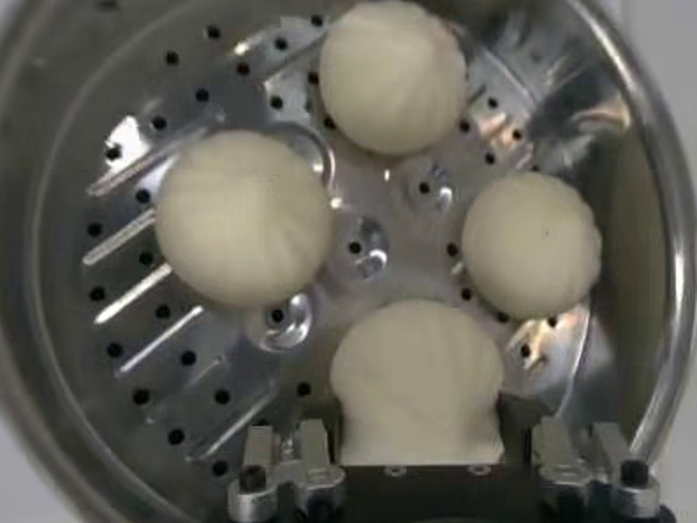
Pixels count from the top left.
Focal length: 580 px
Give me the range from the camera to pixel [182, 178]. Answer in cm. 23.1 cm
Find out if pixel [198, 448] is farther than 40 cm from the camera nope
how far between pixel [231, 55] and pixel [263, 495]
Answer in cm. 22.1 cm
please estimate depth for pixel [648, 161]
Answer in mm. 283 mm
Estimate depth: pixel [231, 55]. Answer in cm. 29.4 cm
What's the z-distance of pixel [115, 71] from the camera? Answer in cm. 27.5 cm
